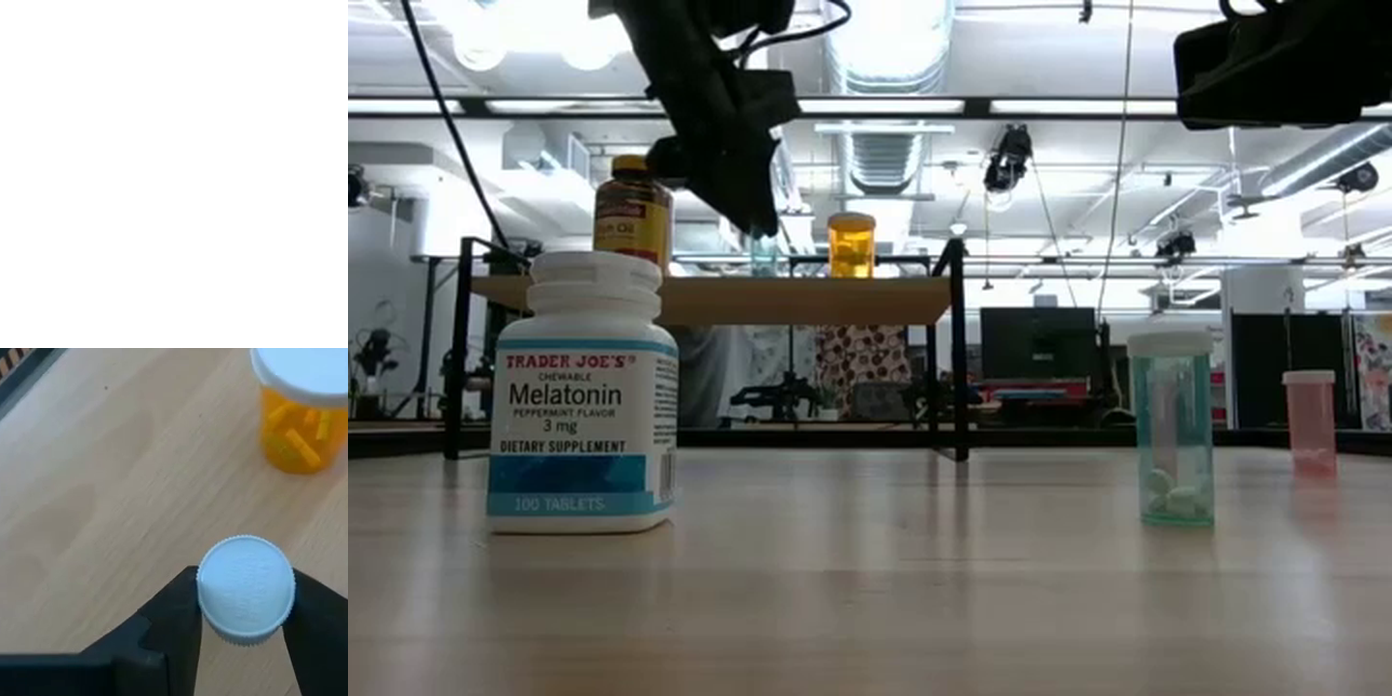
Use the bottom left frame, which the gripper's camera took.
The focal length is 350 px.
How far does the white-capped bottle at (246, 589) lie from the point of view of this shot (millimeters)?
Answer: It's roughly 88 mm from the lens.
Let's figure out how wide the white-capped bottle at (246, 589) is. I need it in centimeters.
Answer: Probably around 2.6 cm.
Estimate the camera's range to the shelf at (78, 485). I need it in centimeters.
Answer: Looks like 17.4 cm.
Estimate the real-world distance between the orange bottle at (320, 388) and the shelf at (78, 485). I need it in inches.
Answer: I'd say 4.9 in.
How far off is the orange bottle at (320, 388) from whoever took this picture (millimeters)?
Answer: Roughly 95 mm from the viewpoint.
